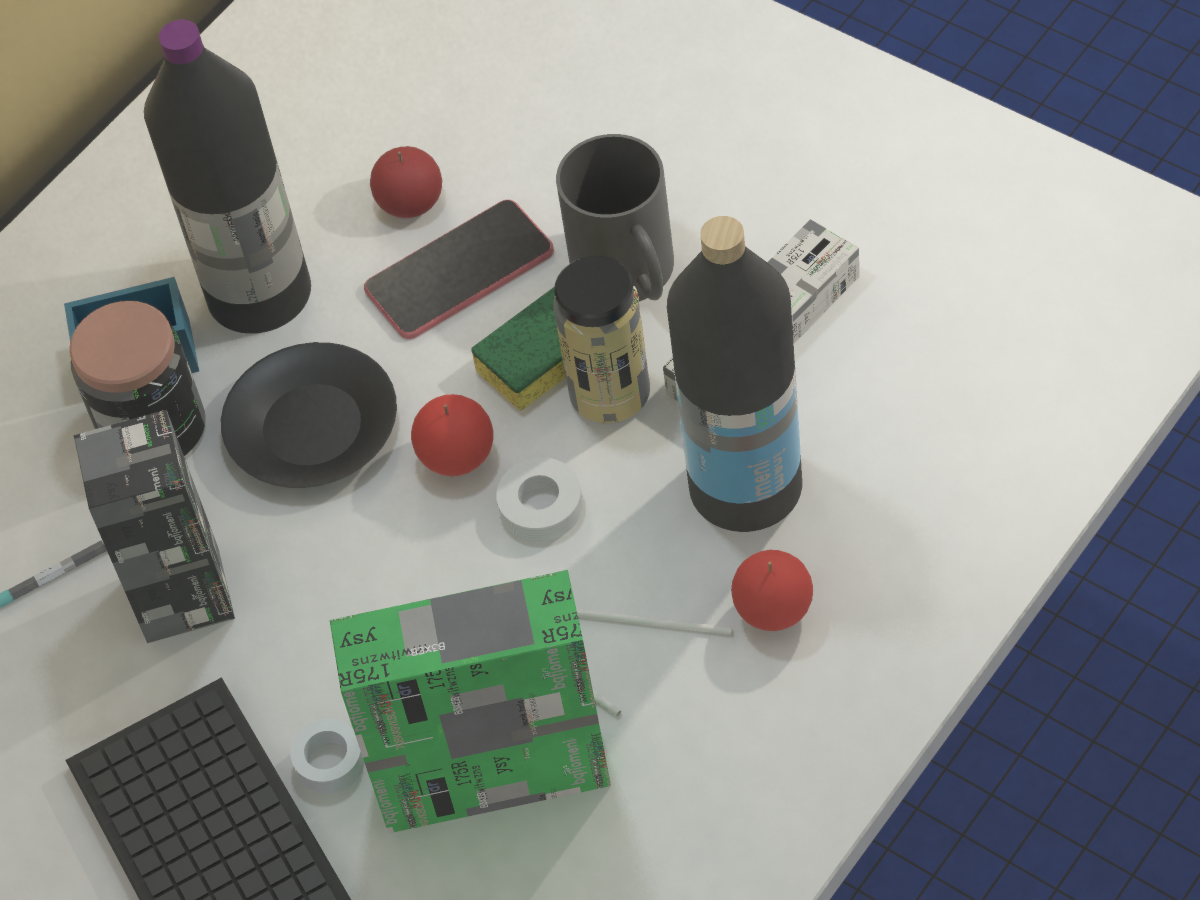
(1) What's the distance to the bottle at x=736, y=382 from the camera position, in feet?
Solution: about 6.7 feet
(2) How far does the camera sit from the sponge at x=523, y=354, in feet?
Solution: about 7.5 feet
(3) Give me the depth of the box at x=154, y=525. In feet, please.
Solution: about 6.9 feet
